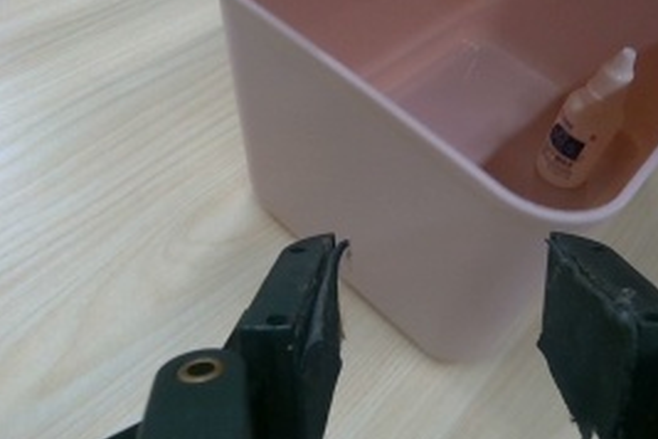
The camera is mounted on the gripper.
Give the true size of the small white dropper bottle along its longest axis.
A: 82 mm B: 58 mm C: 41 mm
A
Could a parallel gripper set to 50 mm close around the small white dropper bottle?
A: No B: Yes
B
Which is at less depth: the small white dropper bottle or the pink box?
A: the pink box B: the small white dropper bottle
B
